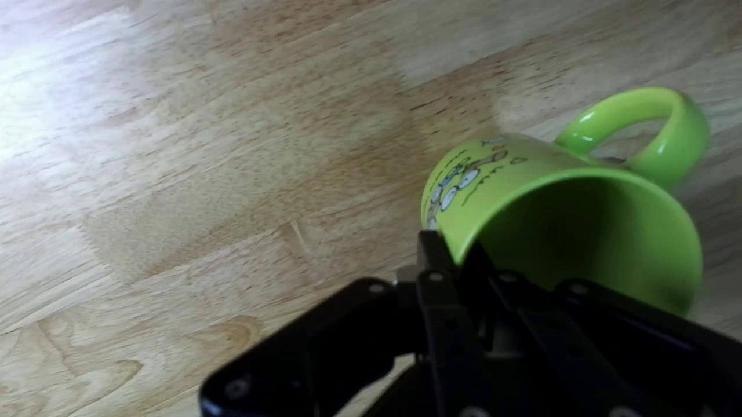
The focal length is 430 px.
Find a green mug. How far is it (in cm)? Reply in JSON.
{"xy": [570, 216], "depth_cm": 22.1}
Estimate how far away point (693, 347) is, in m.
0.10
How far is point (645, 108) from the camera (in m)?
0.17
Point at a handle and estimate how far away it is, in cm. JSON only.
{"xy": [663, 163], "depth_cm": 14.7}
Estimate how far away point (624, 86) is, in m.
0.27
